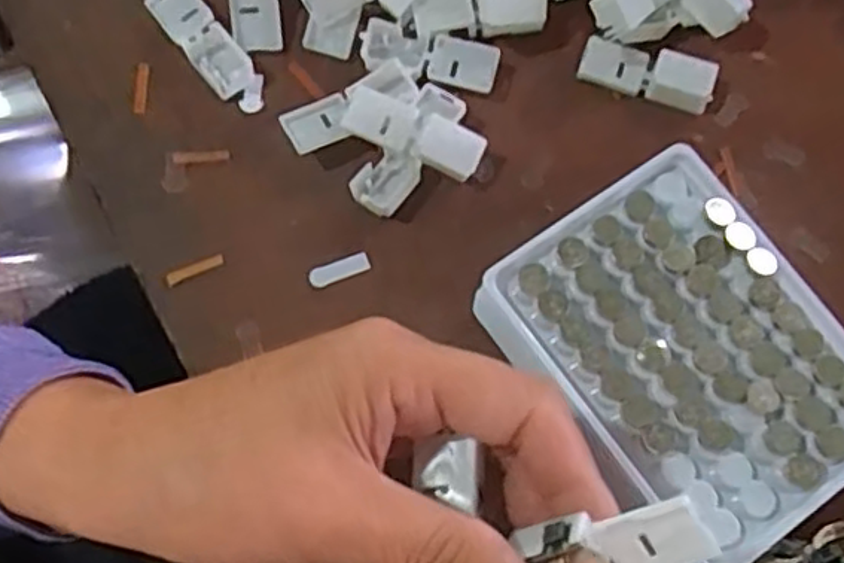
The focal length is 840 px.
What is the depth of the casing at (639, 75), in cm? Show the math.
Endpoints: (582, 53), (714, 91)
Real size ≈ 5.8 cm
Size in the image = √((714 − 582)² + (91 − 53)²) = 137 px
Distance = focal length × real size / size in the image = 840 × 5.8 / 137 = 35.6 cm
